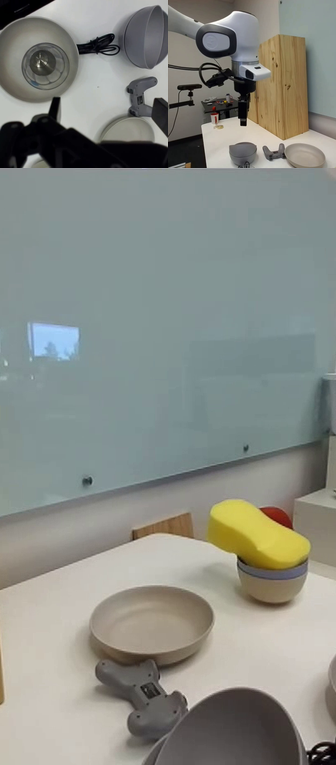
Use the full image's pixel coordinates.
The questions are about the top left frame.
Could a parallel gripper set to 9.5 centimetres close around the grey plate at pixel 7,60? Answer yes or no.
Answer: No
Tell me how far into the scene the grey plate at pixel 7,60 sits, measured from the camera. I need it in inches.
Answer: 17.7 inches
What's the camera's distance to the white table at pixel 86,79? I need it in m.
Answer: 0.542 metres
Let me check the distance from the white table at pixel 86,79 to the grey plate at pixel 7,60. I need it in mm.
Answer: 238 millimetres
